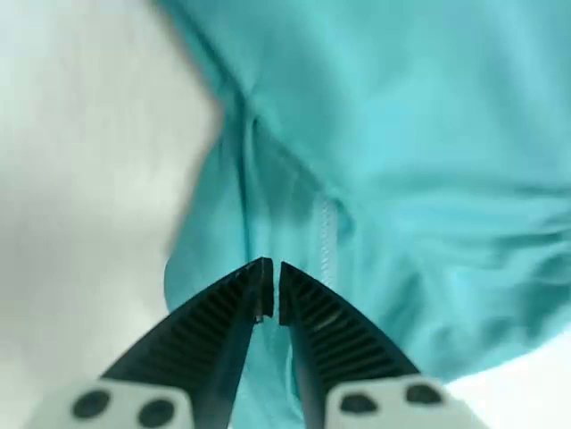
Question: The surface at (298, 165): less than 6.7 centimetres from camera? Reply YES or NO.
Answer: NO

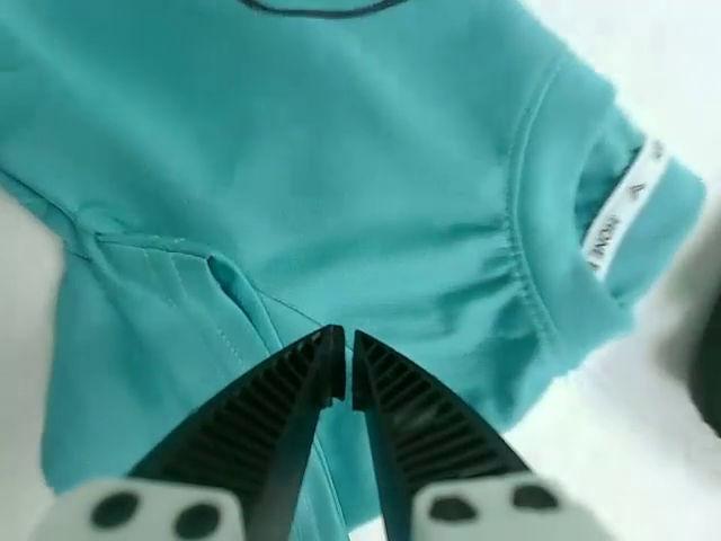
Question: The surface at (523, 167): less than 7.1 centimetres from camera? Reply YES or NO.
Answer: NO

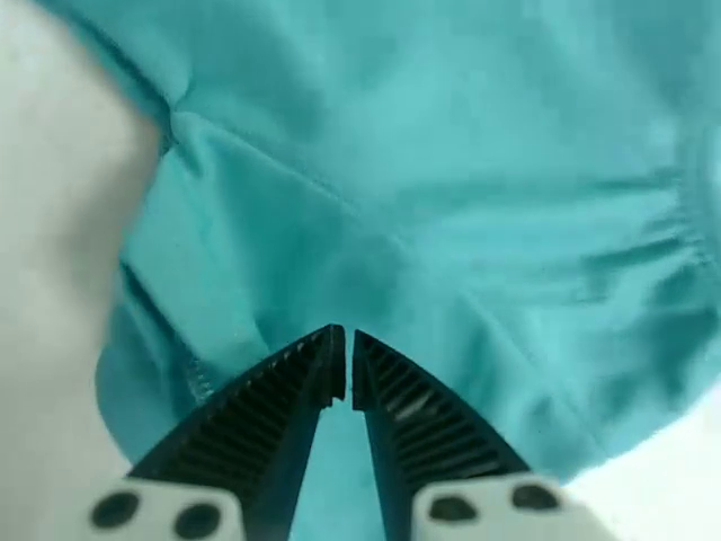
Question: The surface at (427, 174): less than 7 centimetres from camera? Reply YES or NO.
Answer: NO

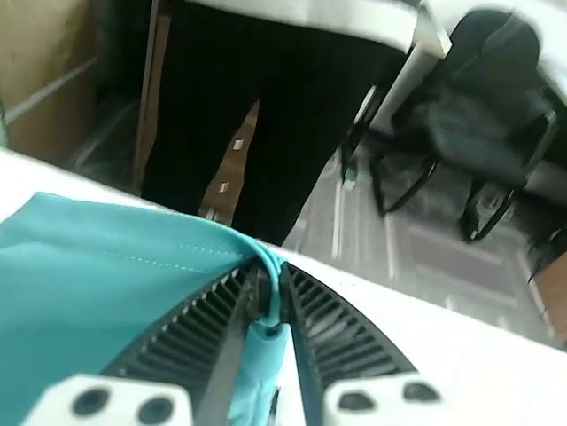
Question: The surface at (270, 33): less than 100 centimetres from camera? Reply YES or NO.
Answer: YES

